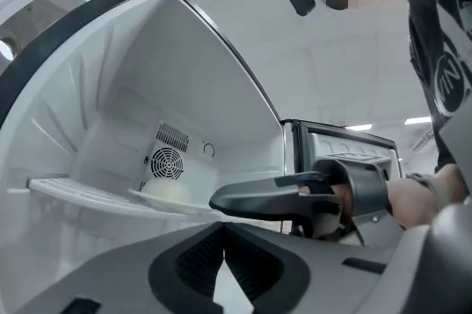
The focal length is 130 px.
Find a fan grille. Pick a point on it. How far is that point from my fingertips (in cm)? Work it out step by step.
Where the fingertips would meet: at (228, 220), depth ≈ 11.0 cm
Fan grille: at (167, 165), depth ≈ 28.9 cm
Forward = object depth − fingertip depth = 28.9 − 11.0 = 17.9 cm
Right of the fingertips ≈ -12.6 cm
Down from the fingertips ≈ -4.0 cm
Total distance = √(forward² + right² + down²) = √(17.9² + (-12.6)² + (-4.0)²) = 22.3 cm
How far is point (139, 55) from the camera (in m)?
0.166
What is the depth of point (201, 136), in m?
0.386
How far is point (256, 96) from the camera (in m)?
0.243
